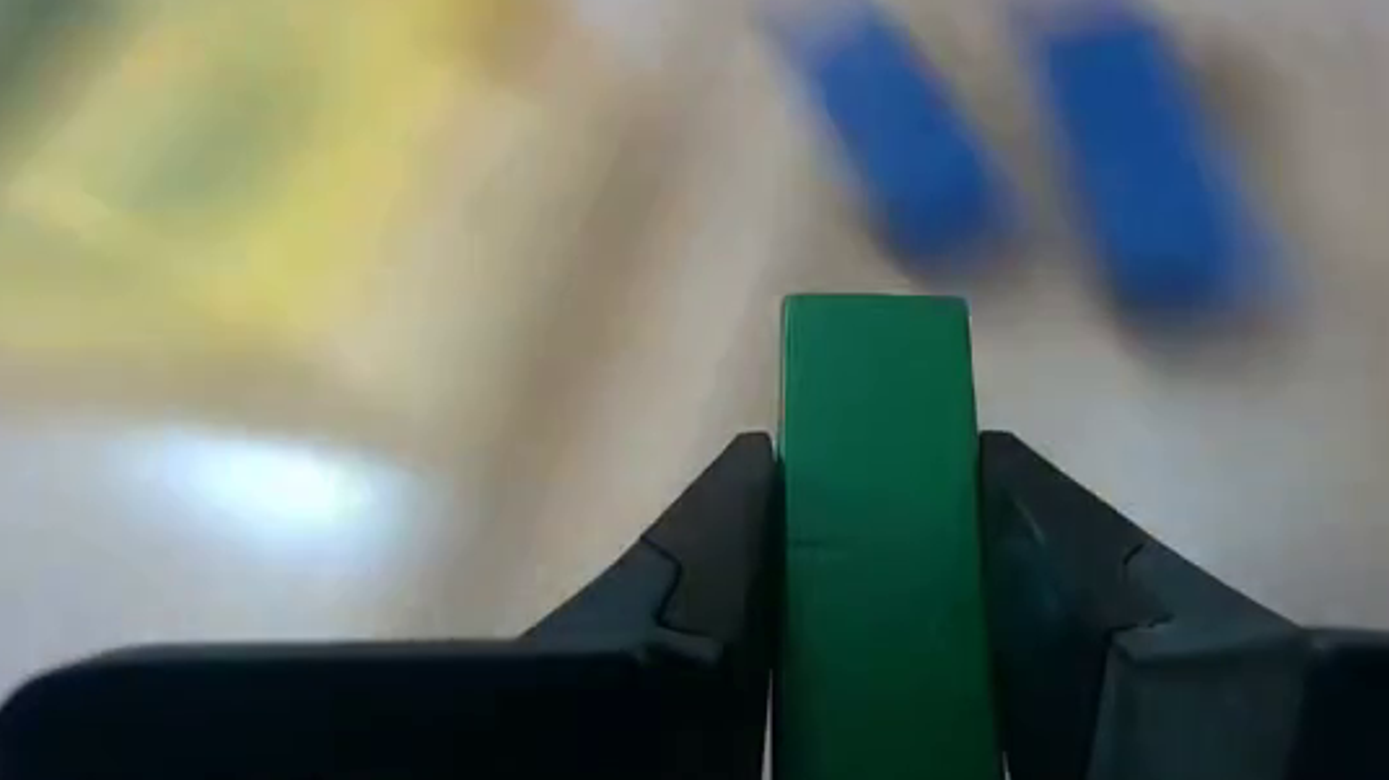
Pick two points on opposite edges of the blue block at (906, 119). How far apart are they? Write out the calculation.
Actual size ≈ 2.4 cm
Edges: (844, 152), (948, 98)
Apparent size = √((948 − 844)² + (152 − 98)²) = 117 px
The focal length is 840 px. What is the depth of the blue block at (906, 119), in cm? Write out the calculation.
Depth = focal length × actual size / apparent size = 840 × 2.4 / 117 = 17.2 cm
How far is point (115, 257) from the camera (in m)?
0.28
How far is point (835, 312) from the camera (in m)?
0.10
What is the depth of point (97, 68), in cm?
37.1
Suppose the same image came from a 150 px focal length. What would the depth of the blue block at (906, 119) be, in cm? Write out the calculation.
Depth = focal length × actual size / apparent size = 150 × 2.4 / 117 = 3.1 cm
